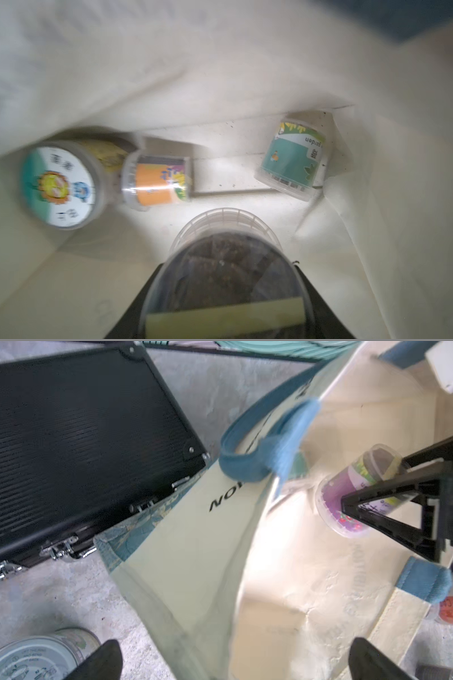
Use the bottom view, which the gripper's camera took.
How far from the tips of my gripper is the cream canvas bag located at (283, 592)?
Distance is 22.9 cm.
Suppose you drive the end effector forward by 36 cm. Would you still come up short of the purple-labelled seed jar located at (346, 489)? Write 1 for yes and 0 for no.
0
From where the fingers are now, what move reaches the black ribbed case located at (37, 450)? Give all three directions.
20.6 cm left, 3.9 cm up and 17.9 cm forward.
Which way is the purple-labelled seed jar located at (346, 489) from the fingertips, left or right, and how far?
Best guess: 11.0 cm right.
